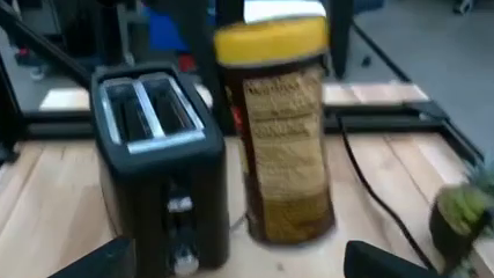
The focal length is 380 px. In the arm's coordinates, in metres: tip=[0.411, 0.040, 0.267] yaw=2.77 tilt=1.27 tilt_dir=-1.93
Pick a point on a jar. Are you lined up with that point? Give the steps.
Jar: at (281, 130)
Spot straight below the gripper: below the picture
Offset right in the picture ≈ 0.021 m
Offset up in the picture ≈ 0.069 m
Picture right, in the arm's axes = (cos(yaw), sin(yaw)) = (cos(2.77), sin(2.77)) = (-0.932, 0.363)
Picture up, in the arm's axes = (-sin(yaw), cos(yaw)) = (-0.363, -0.932)
Move = offset right × picture right + offset up × picture up = 0.021 × (-0.932, 0.363) + 0.069 × (-0.363, -0.932) = (-0.045, -0.057) m
Target = tip + move = (0.411, 0.040) + (-0.045, -0.057) = (0.366, -0.017) m
Length of the move = √((-0.045)² + (-0.057)²) = 0.073 m
Lined up (within 0.02 m)? 0.073 ≥ 0.02, so no
